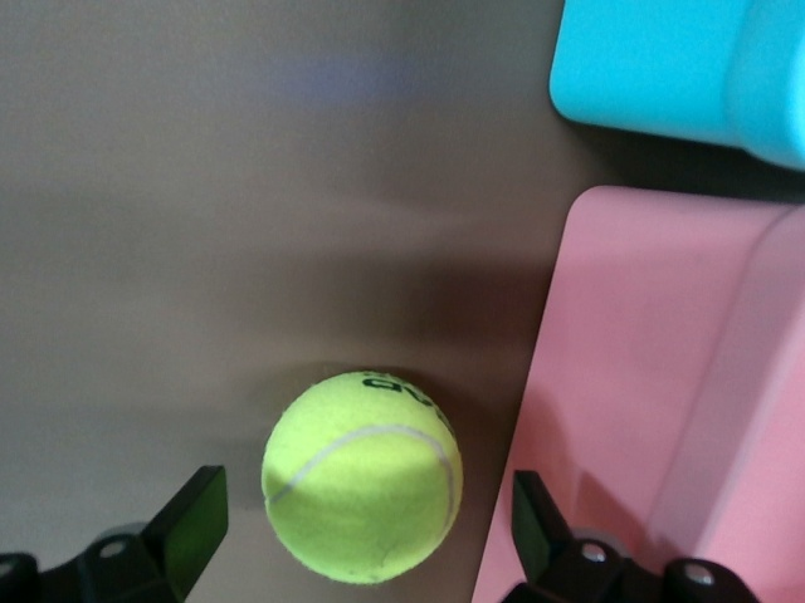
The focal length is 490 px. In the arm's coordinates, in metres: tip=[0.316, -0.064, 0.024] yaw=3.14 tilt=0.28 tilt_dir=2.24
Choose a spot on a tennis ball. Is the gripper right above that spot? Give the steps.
Tennis ball: at (365, 478)
Where the gripper would land: (373, 480)
Offset right in the picture ~ -0.004 m
Offset up in the picture ~ 0.019 m
Picture right, in the arm's axes = (cos(yaw), sin(yaw)) = (cos(3.14), sin(3.14)) = (-1.000, 0.002)
Picture up, in the arm's axes = (-sin(yaw), cos(yaw)) = (-0.002, -1.000)
Move = offset right * picture right + offset up * picture up = -0.004 * (-1.000, 0.002) + 0.019 * (-0.002, -1.000) = (0.004, -0.019) m
New position = tip + move = (0.316, -0.064) + (0.004, -0.019) = (0.320, -0.083) m
Length of the move = sqrt(0.004**2 + (-0.019)**2) = 0.019 m
Lined up (within 0.02 m)? 0.019 < 0.02, so yes
